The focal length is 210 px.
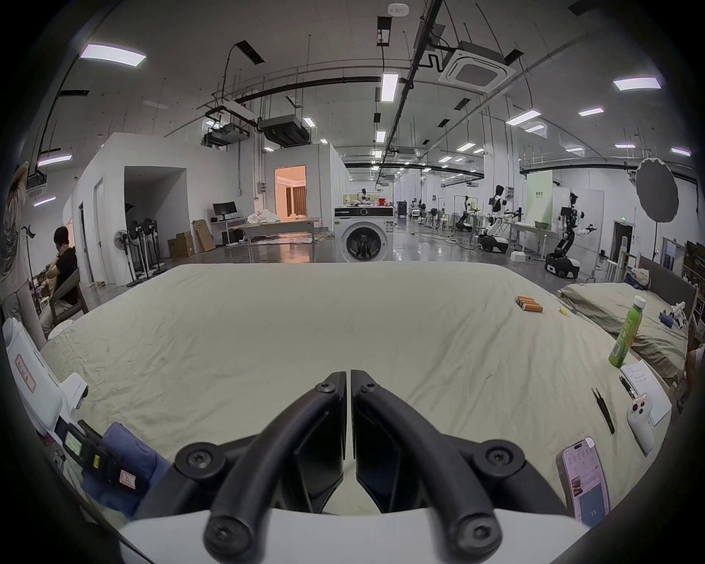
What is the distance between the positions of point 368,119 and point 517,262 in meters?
7.980

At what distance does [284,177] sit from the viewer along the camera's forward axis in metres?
6.740

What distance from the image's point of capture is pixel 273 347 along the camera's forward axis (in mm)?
404

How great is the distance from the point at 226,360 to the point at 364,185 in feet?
26.870

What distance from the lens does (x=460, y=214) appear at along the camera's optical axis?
7.080 m

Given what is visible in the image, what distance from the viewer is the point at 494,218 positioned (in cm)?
394.7

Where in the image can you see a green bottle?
(625, 336)

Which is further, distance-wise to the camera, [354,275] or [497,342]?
[354,275]

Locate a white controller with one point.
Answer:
(641,423)

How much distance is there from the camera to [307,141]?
5.833m

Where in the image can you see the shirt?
(130, 446)

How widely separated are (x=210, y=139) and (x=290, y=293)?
683.9 centimetres

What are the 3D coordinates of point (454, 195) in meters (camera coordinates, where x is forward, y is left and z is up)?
(6.964, -3.877, 3.348)

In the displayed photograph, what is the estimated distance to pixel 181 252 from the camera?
4244mm

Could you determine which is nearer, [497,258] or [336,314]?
[336,314]

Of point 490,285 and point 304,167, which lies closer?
point 490,285

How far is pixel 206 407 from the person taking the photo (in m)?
0.244

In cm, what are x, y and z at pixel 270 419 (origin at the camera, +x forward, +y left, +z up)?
(24.6, 11.9, -19.9)

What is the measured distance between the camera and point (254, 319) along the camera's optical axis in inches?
20.14

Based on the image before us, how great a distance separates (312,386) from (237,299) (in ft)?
1.522

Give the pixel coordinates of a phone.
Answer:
(582, 480)
